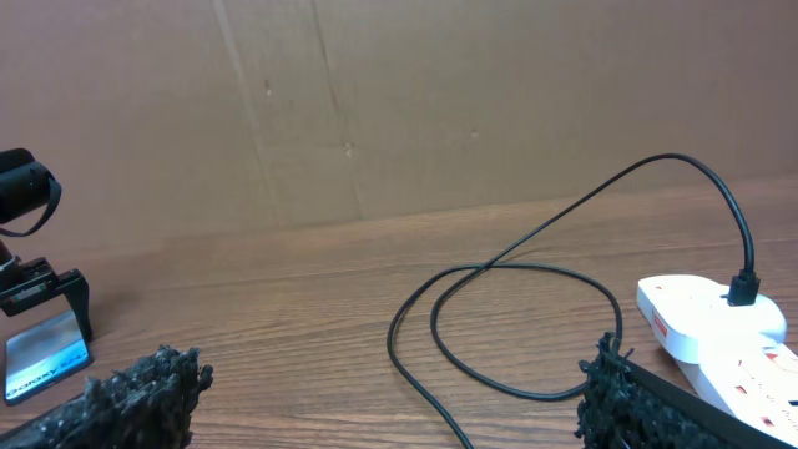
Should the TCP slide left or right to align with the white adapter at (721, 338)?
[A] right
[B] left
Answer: [A] right
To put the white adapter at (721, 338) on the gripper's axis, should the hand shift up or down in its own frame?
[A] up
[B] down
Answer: [B] down
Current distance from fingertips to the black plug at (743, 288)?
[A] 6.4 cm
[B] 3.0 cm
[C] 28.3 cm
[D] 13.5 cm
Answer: [C] 28.3 cm
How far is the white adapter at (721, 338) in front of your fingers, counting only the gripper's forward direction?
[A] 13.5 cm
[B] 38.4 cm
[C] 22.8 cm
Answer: [A] 13.5 cm
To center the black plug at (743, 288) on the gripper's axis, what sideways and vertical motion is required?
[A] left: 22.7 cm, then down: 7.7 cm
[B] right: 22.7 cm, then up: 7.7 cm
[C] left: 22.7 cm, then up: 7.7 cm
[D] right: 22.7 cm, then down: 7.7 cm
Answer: [D] right: 22.7 cm, then down: 7.7 cm
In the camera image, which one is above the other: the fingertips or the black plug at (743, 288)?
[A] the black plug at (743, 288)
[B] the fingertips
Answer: [A] the black plug at (743, 288)
